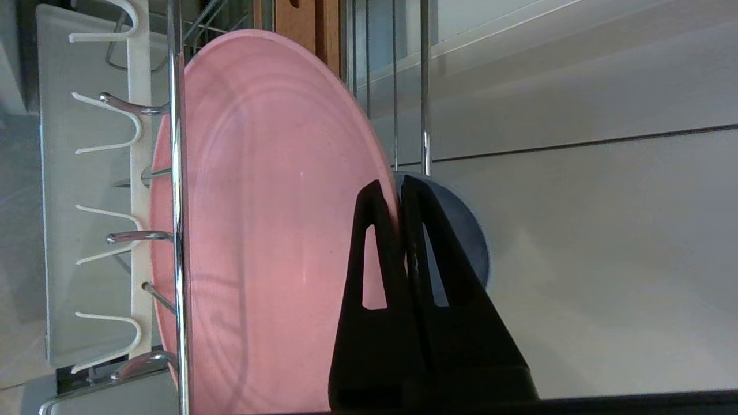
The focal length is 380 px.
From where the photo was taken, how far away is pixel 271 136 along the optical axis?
0.188 m

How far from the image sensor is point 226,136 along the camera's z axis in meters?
0.206

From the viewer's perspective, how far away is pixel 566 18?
0.938 ft

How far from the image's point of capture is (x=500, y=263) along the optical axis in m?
0.373

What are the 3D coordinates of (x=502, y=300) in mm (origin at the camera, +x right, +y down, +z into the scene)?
(132, 88, 371)

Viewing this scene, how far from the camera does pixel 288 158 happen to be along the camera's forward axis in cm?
18.5

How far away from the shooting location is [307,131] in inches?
6.77

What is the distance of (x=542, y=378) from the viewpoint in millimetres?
339

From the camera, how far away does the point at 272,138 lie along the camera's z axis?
188mm

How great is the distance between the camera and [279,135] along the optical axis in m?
0.184
